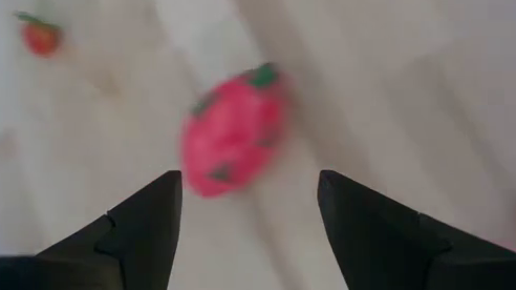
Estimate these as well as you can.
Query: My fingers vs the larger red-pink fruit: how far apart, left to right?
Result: Left: 0.6 centimetres
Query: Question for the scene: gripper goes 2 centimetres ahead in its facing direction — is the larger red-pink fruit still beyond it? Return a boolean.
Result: True
